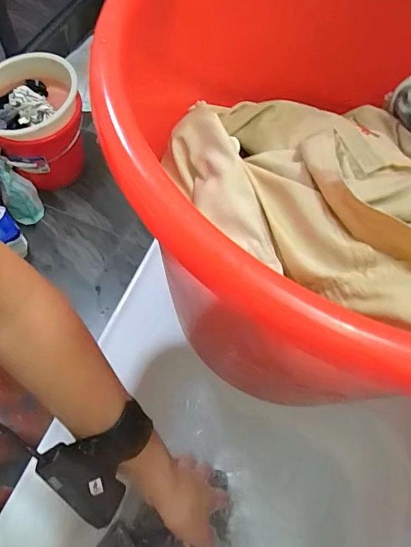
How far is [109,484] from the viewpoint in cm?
34.6

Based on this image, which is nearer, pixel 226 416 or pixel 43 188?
pixel 226 416

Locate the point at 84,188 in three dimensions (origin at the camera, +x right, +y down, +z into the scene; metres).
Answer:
(-0.474, -0.336, 1.560)

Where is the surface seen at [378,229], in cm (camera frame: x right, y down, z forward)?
(9.6, -2.6, 24.1)

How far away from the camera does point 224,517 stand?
1.583ft

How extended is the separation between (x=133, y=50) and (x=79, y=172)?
1.39m

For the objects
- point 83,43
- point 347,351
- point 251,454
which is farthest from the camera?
point 83,43

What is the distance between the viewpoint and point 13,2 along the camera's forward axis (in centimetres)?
196.9

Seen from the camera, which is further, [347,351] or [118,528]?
[118,528]

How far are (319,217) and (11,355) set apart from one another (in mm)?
242

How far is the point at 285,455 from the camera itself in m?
0.53

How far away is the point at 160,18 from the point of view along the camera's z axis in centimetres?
27.7

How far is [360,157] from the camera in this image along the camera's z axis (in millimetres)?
309

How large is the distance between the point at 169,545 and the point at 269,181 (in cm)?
41.1

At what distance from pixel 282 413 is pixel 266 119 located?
352mm

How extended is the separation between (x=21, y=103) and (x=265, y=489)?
1348mm

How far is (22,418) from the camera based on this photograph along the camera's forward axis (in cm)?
58.2

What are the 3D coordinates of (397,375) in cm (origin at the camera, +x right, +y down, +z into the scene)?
(6.3, 3.3, 14.9)

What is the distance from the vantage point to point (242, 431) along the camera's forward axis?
1.756 ft

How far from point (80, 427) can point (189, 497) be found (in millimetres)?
126

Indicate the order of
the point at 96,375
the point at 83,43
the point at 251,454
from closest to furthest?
the point at 96,375 < the point at 251,454 < the point at 83,43

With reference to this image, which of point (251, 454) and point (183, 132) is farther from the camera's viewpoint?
point (251, 454)

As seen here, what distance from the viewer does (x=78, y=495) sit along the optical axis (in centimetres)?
34.0
